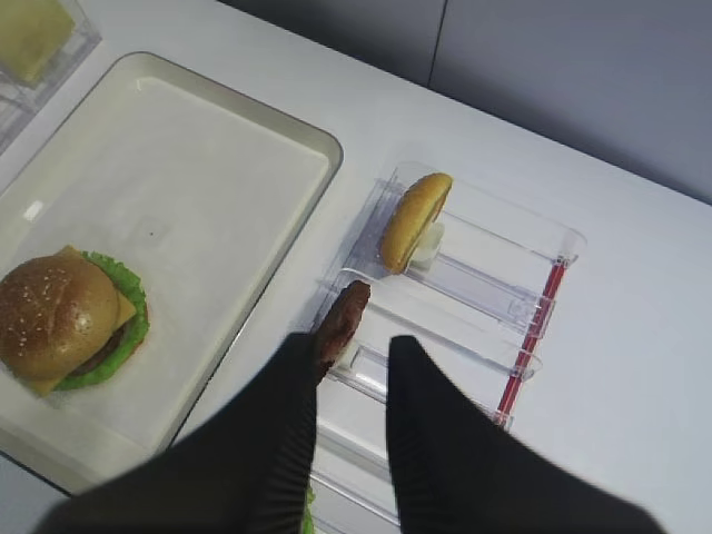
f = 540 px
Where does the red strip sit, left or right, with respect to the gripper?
From what I can see, right.
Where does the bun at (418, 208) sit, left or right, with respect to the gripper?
From what I can see, right.
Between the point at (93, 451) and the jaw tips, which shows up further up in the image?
The jaw tips are further up in the image.
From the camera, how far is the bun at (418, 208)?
Around 41.5 centimetres.
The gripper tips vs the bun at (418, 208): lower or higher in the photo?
In the photo, the gripper tips appear lower than the bun at (418, 208).
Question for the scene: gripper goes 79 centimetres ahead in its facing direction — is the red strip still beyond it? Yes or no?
no
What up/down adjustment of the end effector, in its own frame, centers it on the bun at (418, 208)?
It's 5.5 centimetres down in the gripper's frame.
